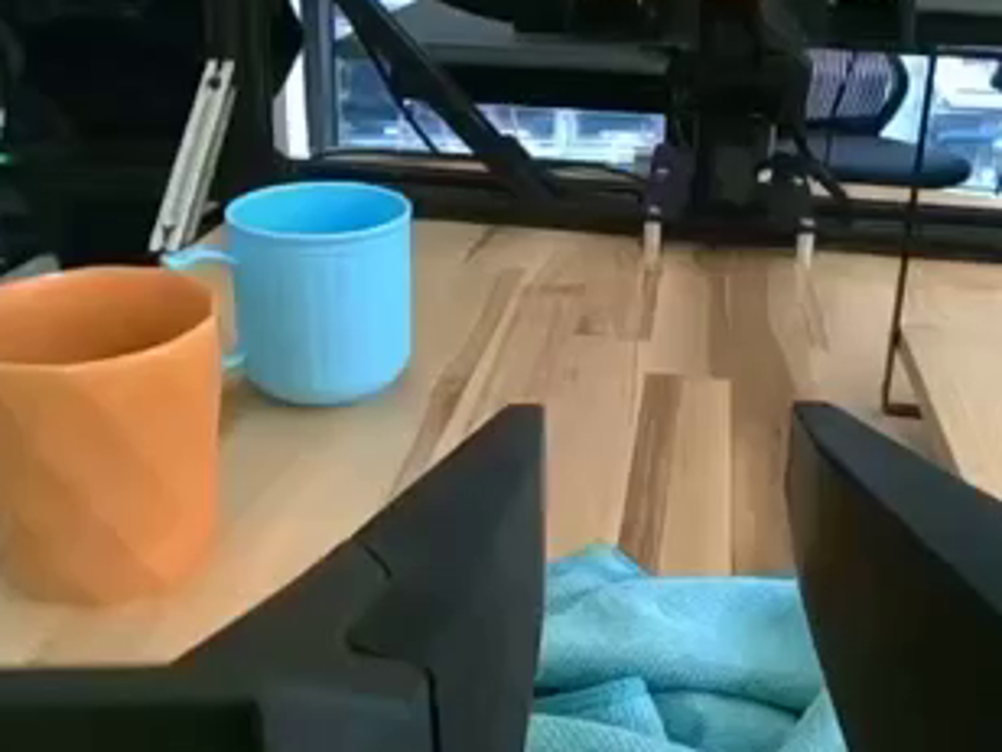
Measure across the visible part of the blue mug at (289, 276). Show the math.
Real size ≈ 10.9 cm
Endpoints: (289, 187), (289, 402)
Apparent size = 402 - 187 = 215 px
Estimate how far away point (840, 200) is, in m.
0.797
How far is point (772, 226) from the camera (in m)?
0.762
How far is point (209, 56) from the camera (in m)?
0.777
